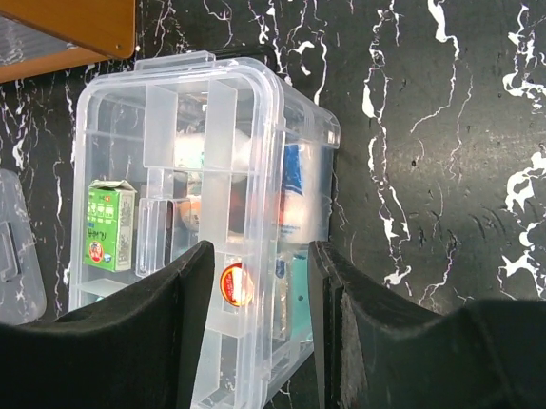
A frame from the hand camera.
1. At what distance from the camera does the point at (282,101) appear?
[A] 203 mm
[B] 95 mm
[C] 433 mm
A
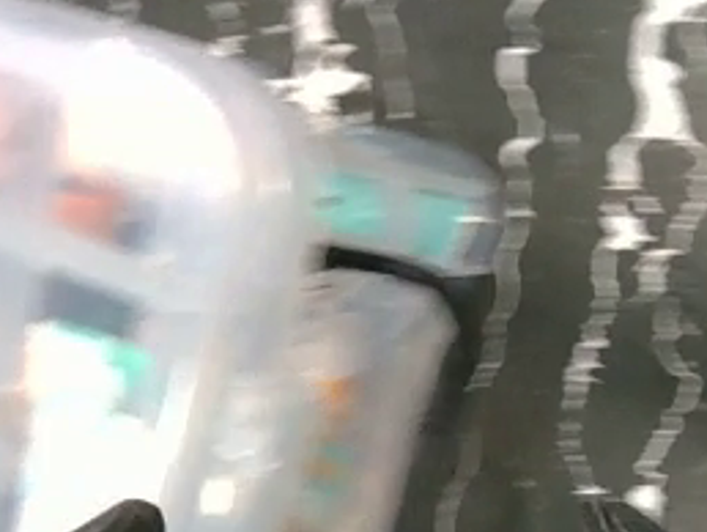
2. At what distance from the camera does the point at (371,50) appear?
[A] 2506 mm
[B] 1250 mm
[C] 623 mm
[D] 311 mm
D
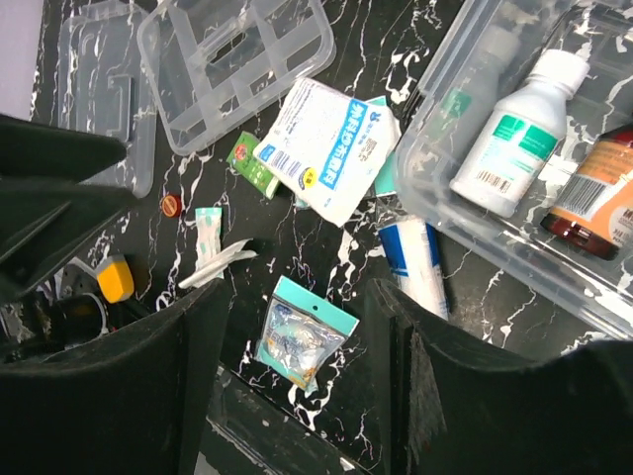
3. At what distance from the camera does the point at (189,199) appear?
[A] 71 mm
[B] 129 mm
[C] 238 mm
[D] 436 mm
D
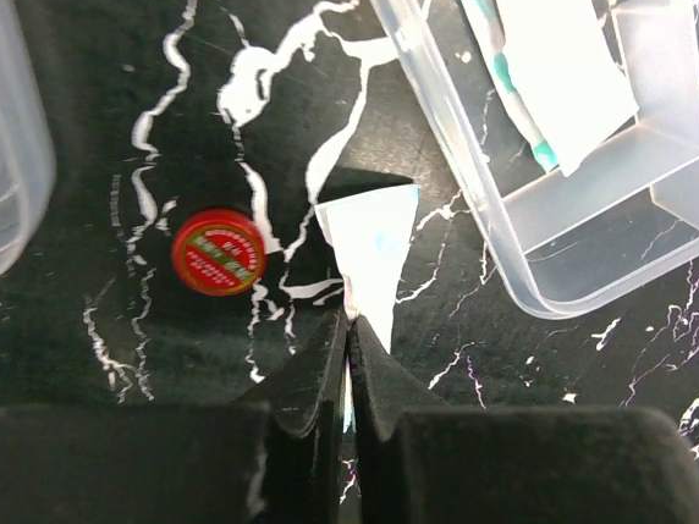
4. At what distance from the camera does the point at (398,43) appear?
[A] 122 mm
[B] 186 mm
A
